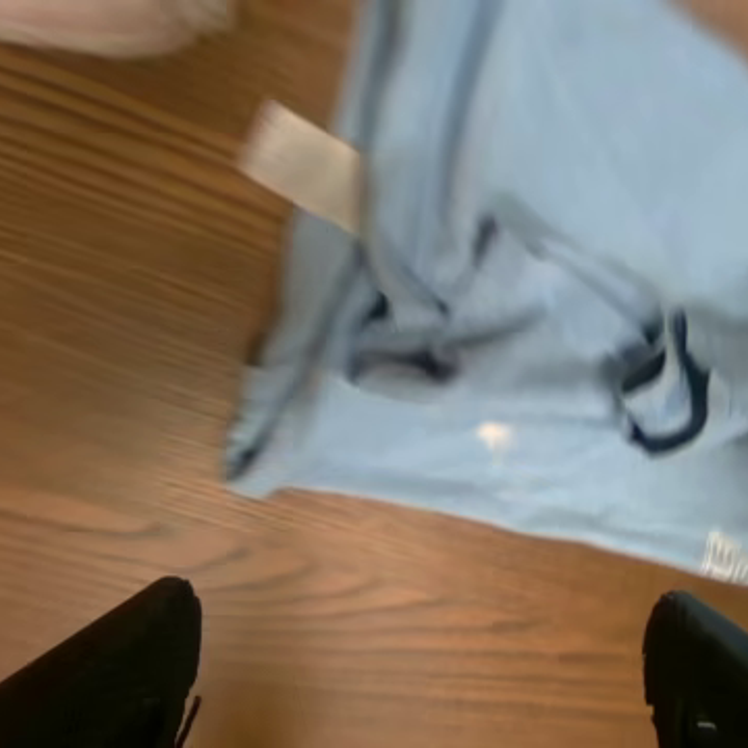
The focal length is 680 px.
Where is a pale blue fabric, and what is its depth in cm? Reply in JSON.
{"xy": [553, 117], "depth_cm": 23.2}
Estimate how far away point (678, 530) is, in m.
0.309
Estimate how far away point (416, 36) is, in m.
0.221
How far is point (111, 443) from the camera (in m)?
0.269
